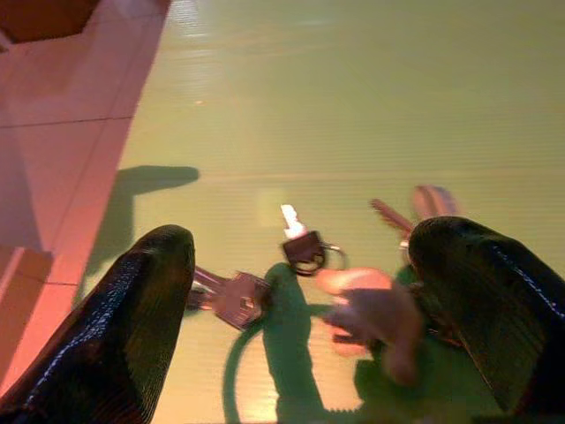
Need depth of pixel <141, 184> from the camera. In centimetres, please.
I'd say 20.4 centimetres.

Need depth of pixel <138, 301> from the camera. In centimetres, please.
I'd say 6.8 centimetres.

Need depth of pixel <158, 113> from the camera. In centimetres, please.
I'd say 22.9 centimetres.

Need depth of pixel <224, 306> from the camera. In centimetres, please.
I'd say 15.3 centimetres.

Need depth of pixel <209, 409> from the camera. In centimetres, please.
I'd say 14.1 centimetres.

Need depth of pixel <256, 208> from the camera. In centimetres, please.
I'd say 17.9 centimetres.

